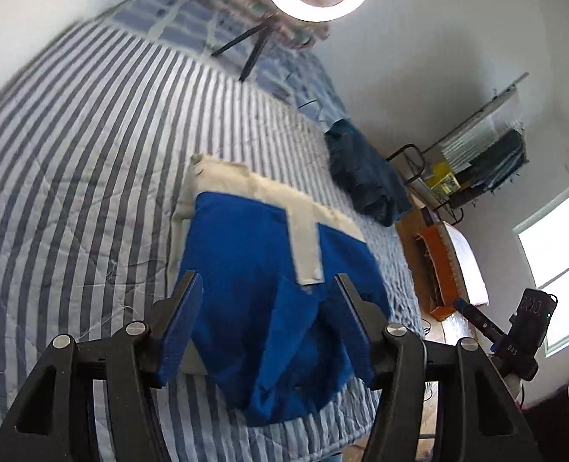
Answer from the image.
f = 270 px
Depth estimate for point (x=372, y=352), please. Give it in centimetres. 7.7 centimetres
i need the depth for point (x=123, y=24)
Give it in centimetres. 41.6 centimetres
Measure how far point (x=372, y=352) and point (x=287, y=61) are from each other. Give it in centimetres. 119.0 centimetres
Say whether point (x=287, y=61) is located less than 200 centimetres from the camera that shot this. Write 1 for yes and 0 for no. 1
